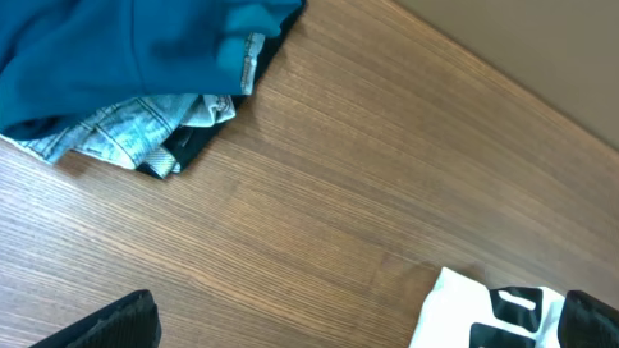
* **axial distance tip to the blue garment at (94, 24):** 22 centimetres
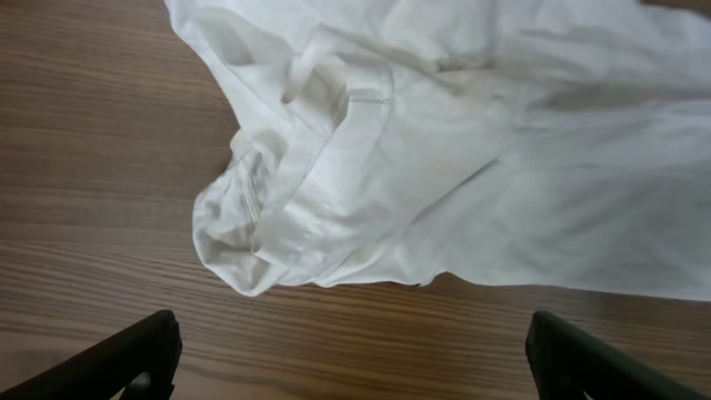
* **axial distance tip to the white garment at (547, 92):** 16 centimetres
